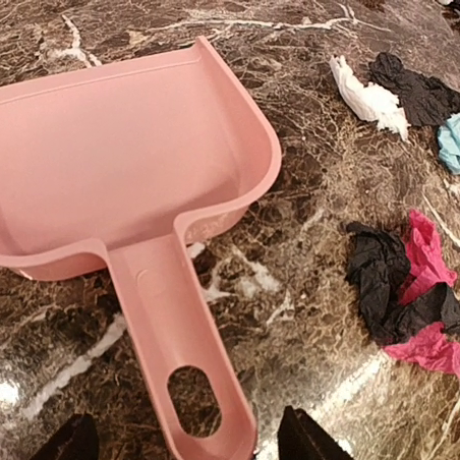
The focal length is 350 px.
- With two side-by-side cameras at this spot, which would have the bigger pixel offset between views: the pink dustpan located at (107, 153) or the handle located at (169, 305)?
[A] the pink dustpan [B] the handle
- [B]
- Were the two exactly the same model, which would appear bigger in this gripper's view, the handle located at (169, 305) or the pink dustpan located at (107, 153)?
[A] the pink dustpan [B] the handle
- [B]
